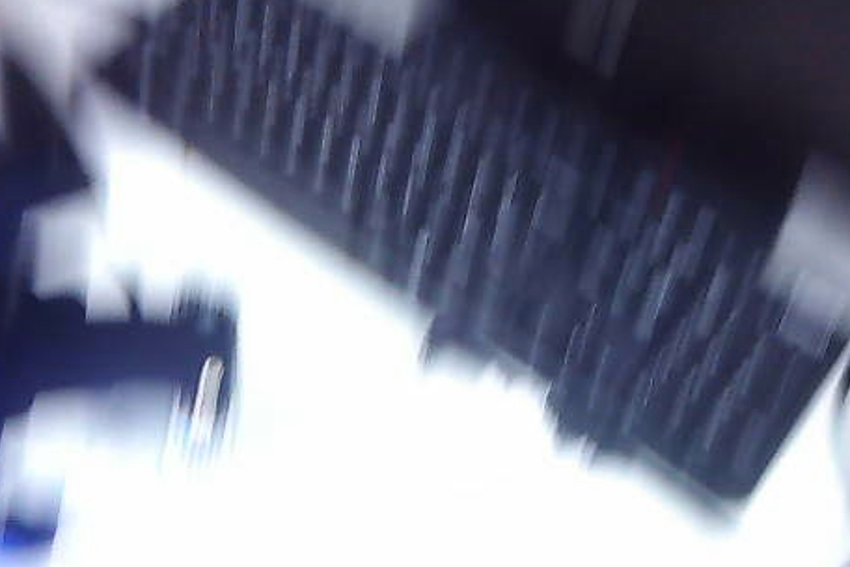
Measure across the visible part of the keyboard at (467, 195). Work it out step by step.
Physical size ≈ 41.4 cm
Edges: (166, 9), (804, 404)
Size in pixels = sqrt((804 - 166)^2 + (404 - 9)^2) = 750 px
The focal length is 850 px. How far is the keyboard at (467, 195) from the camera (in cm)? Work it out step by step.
Distance from the camera = focal length * physical size / size in pixels = 850 * 41.4 / 750 = 46.9 cm
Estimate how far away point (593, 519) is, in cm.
42.7
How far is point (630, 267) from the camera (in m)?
0.457
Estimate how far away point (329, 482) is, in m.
0.416
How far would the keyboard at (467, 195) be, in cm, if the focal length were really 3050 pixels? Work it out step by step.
Distance from the camera = focal length * physical size / size in pixels = 3050 * 41.4 / 750 = 168.4 cm
